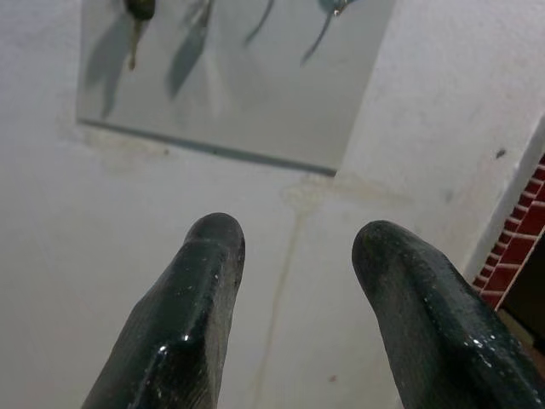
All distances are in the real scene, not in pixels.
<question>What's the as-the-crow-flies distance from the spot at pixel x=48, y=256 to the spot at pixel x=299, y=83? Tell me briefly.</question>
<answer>Best guess: 362 millimetres.</answer>
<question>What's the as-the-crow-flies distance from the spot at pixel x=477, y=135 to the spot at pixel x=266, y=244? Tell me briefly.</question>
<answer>Best guess: 326 millimetres.</answer>
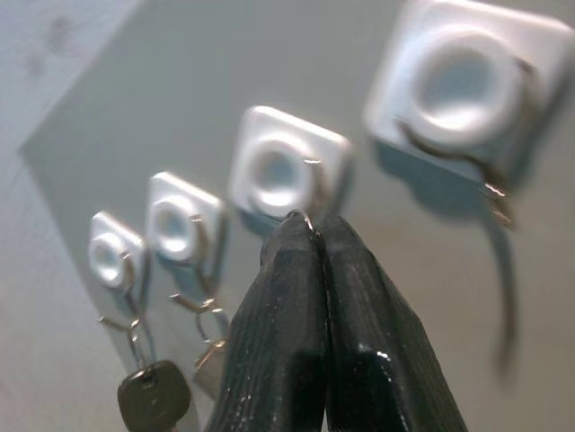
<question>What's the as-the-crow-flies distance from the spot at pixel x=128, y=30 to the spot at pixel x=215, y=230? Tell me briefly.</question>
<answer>Best guess: 92 millimetres.</answer>
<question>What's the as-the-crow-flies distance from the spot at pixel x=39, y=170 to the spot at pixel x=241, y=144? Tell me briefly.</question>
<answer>Best guess: 167 millimetres.</answer>
